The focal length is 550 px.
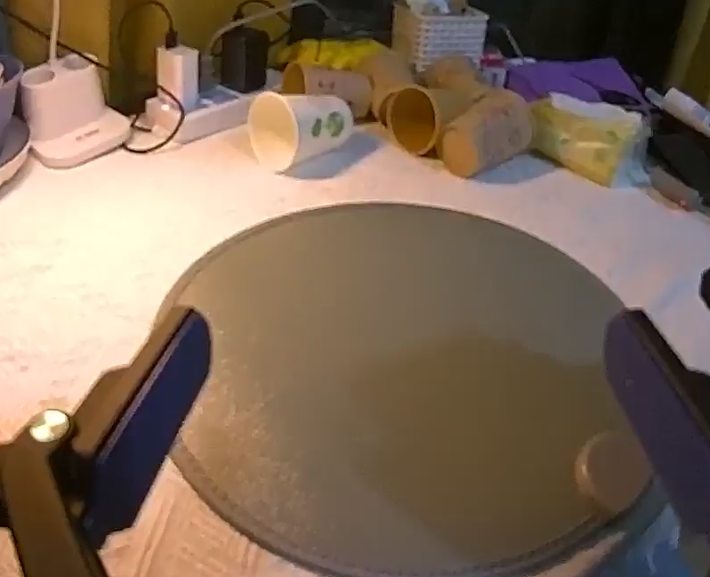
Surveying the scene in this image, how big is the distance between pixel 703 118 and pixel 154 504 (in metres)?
0.680

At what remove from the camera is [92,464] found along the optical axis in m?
0.076

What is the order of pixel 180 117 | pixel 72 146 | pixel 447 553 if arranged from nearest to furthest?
pixel 447 553
pixel 72 146
pixel 180 117

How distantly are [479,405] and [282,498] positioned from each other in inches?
4.66

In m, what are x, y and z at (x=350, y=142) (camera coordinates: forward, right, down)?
(0.552, -0.006, -0.150)

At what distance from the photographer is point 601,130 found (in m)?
0.494

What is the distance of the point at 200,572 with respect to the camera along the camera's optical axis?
208 millimetres

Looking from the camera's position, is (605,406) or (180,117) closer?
(605,406)

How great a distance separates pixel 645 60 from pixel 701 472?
4.180 feet

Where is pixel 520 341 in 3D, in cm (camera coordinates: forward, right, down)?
(33.6, 10.4, 3.6)

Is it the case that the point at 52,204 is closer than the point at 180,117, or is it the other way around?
the point at 52,204

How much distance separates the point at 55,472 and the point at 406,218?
38.7cm

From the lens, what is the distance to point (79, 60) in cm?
46.8

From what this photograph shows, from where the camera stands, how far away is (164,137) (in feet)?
1.705

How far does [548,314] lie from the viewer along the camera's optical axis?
0.356 m

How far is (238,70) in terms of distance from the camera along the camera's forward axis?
1.818 ft

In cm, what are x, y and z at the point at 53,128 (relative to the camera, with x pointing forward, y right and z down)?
(46.2, -30.0, -14.0)

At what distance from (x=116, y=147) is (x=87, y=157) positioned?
38mm

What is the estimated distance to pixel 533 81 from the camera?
648 millimetres

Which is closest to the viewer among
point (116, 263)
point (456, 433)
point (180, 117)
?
point (456, 433)

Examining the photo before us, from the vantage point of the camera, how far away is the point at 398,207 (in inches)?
17.85

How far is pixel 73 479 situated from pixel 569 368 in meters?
0.299

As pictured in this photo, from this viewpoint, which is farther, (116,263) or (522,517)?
(116,263)
